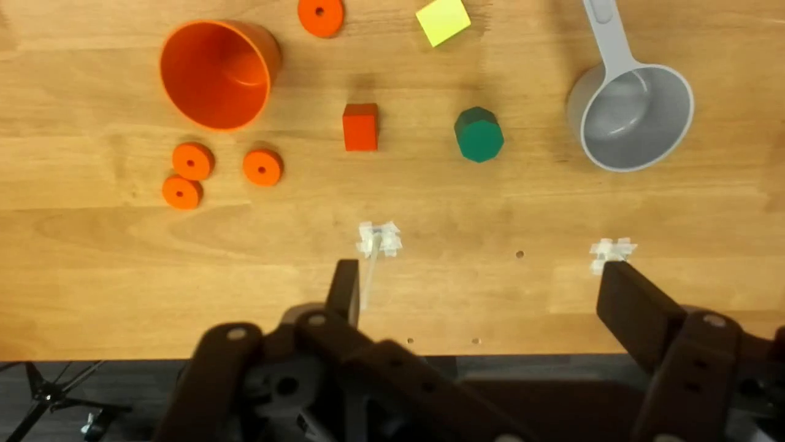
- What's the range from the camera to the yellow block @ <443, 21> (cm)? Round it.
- 35 centimetres
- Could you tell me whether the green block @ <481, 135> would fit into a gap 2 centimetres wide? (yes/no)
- No
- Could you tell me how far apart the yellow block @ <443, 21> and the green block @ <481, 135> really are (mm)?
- 95 millimetres
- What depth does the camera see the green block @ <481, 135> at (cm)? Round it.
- 38 centimetres
